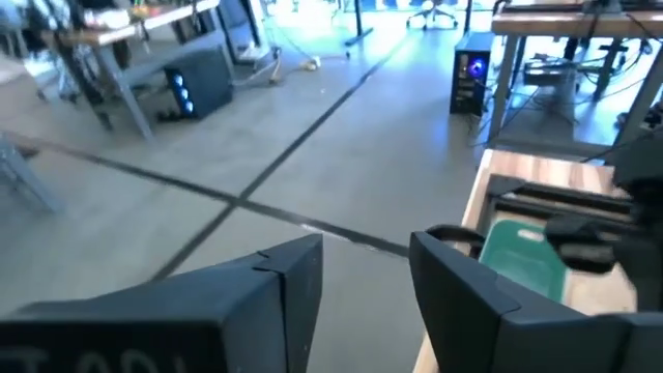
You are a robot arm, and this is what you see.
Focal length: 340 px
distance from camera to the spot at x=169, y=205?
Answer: Roughly 2.18 metres.
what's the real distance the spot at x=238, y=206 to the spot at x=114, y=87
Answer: Around 1.70 metres.
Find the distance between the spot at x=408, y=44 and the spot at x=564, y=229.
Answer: Estimated: 4.12 metres.
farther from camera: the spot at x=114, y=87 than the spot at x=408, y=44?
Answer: Nope
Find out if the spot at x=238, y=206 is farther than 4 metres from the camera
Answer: Nope
